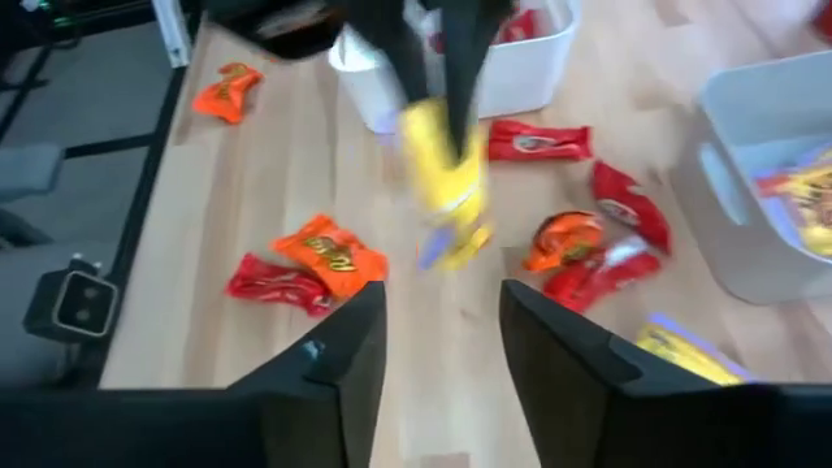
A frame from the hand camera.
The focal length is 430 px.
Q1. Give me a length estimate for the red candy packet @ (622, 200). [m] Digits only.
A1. 0.068

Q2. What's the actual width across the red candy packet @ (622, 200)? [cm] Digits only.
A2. 2.5

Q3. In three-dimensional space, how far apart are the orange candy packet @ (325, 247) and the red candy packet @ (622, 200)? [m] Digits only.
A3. 0.220

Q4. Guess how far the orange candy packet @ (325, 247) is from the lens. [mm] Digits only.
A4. 323

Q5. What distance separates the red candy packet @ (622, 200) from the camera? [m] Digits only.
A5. 0.304

